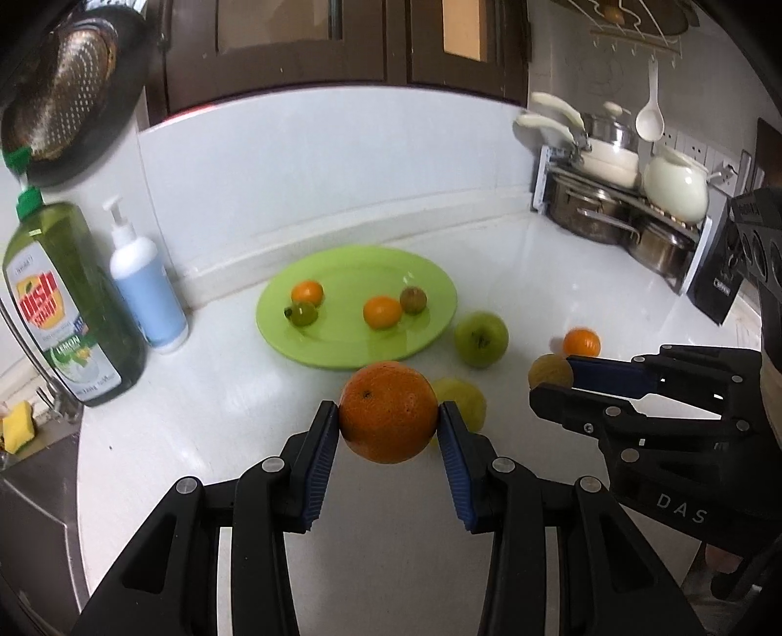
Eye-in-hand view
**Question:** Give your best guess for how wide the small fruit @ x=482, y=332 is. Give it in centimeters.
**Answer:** 4.7 cm or so.

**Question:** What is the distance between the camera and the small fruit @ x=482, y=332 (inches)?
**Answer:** Estimated at 9.5 in.

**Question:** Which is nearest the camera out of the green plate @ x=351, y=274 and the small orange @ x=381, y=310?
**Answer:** The small orange is nearer the lens.

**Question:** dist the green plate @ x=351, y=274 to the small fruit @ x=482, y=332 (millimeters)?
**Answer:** Around 195 mm, point to point.

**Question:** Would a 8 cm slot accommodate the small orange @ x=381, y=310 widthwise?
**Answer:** Yes

